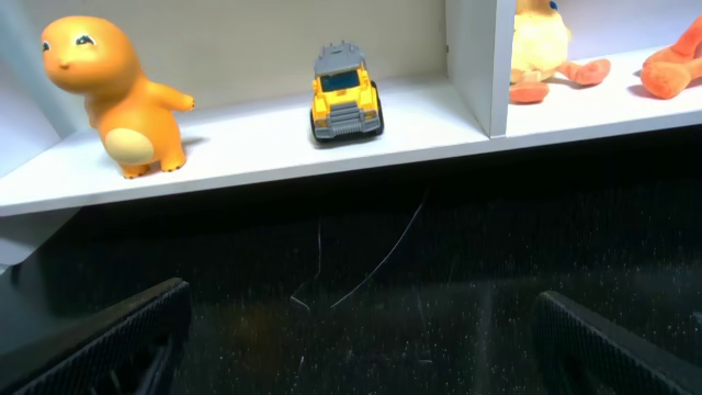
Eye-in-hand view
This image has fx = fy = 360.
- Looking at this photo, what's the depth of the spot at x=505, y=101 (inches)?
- approx. 10.6 inches
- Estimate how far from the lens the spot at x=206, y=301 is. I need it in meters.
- approx. 0.318 meters
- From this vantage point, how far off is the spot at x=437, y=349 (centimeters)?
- approx. 24.2 centimeters
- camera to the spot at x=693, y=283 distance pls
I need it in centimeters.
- approx. 24.7 centimeters
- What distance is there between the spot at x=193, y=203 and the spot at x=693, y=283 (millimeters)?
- approx. 495 millimeters
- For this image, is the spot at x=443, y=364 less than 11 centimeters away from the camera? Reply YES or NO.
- NO
